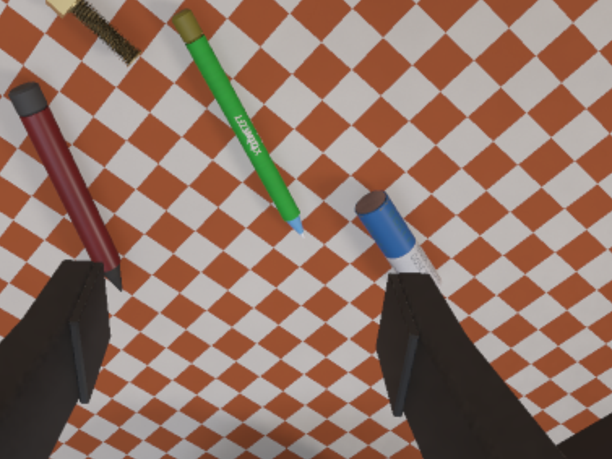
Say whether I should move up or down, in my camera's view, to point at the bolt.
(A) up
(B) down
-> (A)
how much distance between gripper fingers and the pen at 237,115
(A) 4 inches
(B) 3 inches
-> (A)
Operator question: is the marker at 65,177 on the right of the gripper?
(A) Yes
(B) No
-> (B)
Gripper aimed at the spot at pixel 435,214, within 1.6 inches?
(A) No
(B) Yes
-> (A)
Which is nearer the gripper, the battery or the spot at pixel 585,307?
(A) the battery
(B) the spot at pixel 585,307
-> (A)
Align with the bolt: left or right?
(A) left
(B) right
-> (A)
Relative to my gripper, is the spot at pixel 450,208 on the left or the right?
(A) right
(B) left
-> (A)
